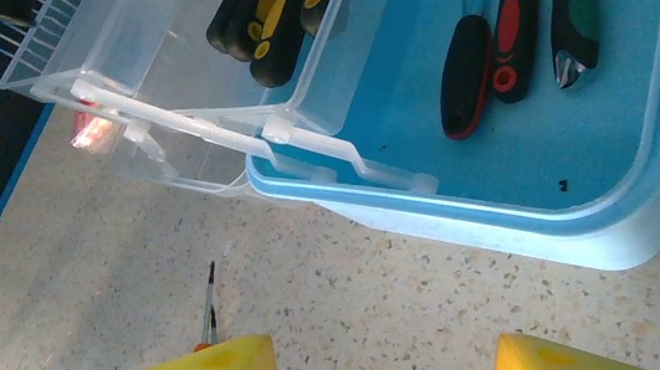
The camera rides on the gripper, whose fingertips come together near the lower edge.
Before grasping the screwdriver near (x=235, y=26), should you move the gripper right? no
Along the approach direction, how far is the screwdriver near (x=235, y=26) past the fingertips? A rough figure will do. 14 cm
